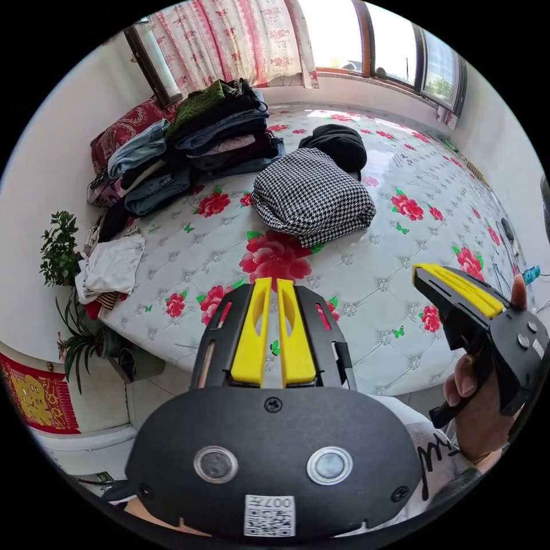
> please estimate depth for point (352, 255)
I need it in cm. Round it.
About 48 cm from the camera.
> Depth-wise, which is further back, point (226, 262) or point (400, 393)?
Point (226, 262) is deeper.
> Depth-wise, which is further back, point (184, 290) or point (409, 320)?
The farther one is point (184, 290).
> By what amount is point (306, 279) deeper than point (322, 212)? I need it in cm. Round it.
Something like 8 cm.
